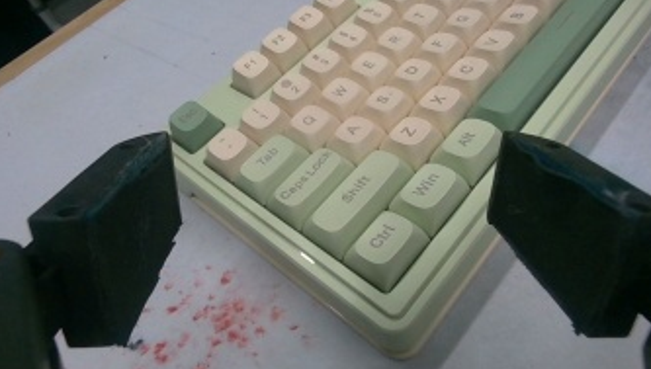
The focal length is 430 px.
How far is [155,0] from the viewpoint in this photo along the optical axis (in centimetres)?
36.7

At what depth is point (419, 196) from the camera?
0.137 meters

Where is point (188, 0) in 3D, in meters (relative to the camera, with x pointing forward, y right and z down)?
(0.349, -0.114, -0.153)

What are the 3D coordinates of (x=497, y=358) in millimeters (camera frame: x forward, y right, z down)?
(129, 52, 52)

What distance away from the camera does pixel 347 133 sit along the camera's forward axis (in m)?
0.160

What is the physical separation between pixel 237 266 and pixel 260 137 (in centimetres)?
5.3

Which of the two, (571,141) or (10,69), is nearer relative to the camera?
(571,141)

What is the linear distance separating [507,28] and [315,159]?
0.323 feet

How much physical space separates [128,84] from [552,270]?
0.941ft

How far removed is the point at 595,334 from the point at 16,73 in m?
0.486

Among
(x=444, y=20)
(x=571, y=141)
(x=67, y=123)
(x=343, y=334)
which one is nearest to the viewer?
(x=343, y=334)

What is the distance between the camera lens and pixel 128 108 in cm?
27.0

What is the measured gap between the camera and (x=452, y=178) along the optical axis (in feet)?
0.452

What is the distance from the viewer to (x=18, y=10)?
1332 millimetres

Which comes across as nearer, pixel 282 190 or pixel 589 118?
pixel 282 190

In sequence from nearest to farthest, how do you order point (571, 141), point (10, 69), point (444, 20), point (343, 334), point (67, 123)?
1. point (343, 334)
2. point (571, 141)
3. point (444, 20)
4. point (67, 123)
5. point (10, 69)

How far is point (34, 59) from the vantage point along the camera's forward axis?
40.7 cm

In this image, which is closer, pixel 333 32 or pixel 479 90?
pixel 479 90

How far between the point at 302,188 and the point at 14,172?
21.7 cm

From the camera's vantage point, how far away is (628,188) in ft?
0.249

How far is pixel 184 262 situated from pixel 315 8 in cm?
13.5

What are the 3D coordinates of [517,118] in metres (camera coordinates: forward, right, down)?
(0.151, 0.067, -0.023)

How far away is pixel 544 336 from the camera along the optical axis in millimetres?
129
